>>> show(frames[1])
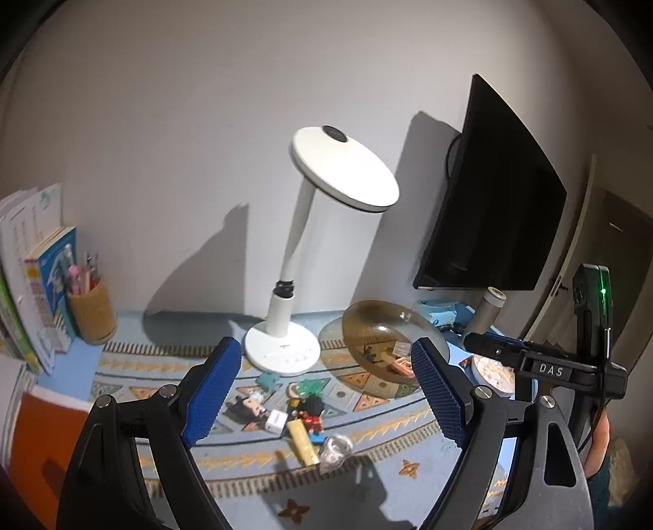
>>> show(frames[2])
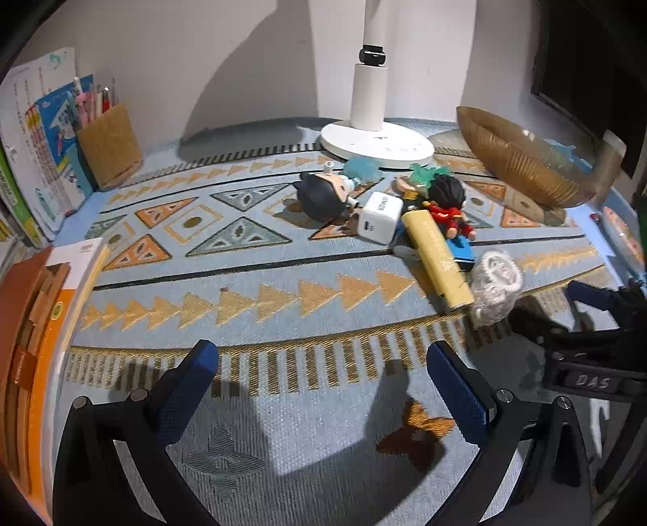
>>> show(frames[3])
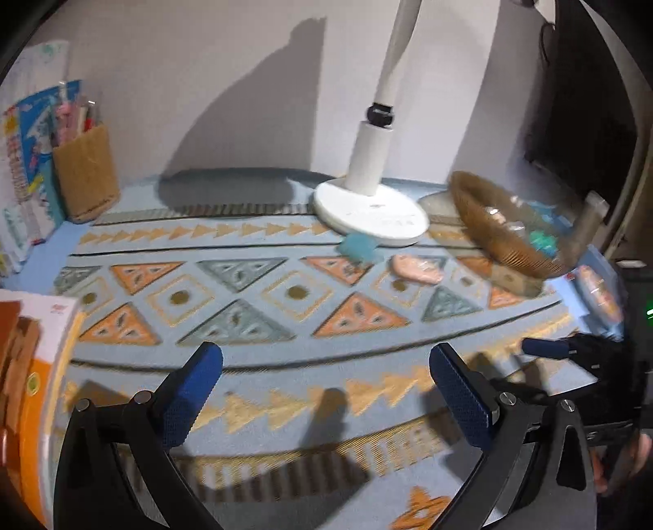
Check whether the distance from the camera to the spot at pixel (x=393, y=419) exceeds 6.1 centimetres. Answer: yep
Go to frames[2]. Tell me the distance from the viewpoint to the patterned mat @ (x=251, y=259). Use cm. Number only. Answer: 17.5
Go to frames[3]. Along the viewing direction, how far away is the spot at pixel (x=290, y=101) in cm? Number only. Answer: 29.3
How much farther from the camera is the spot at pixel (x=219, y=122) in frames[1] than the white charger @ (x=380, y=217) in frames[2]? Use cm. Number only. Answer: 18.1
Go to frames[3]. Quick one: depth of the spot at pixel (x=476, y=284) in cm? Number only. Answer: 26.5
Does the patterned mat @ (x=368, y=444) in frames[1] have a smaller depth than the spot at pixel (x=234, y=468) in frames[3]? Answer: nope
